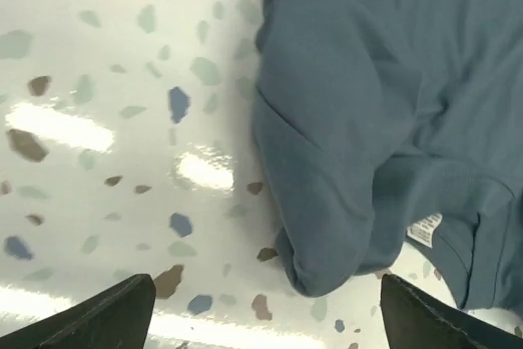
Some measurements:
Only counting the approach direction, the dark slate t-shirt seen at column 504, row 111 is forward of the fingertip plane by two hundred twelve millimetres.
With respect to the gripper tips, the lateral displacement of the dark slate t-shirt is one hundred ninety-nine millimetres to the right.
